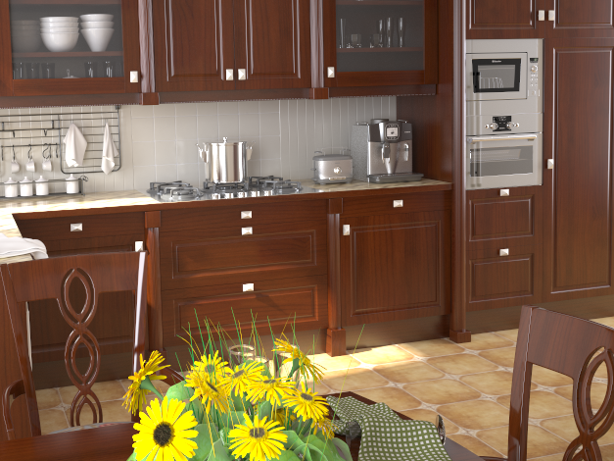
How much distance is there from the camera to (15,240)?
280 centimetres

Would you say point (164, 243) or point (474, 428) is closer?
point (474, 428)

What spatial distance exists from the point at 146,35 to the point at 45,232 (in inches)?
39.3

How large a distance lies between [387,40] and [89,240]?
1.78 metres

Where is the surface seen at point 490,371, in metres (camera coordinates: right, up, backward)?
(0.83, -0.64, -4.09)

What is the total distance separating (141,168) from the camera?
443 cm

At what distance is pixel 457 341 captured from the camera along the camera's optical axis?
4508 mm

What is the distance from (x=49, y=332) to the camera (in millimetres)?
3794

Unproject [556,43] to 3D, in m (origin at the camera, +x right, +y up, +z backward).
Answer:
(1.30, 0.97, -4.59)

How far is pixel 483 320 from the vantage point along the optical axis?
468 cm

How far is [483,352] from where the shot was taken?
436 cm

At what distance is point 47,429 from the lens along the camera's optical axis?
3396mm

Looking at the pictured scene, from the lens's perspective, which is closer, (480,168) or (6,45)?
(6,45)

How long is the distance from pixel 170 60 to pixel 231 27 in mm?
333

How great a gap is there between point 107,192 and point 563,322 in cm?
322

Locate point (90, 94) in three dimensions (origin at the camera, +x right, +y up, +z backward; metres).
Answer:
(-0.98, 0.62, -3.84)

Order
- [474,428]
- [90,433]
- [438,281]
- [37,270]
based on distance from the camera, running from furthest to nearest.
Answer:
[438,281] > [474,428] > [37,270] > [90,433]

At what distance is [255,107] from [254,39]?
0.59 meters

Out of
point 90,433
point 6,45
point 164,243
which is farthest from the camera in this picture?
point 164,243

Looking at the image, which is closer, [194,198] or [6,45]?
[6,45]

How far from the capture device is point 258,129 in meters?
4.64

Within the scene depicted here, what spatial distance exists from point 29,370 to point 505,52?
10.9 ft

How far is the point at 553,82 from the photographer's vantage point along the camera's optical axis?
182 inches
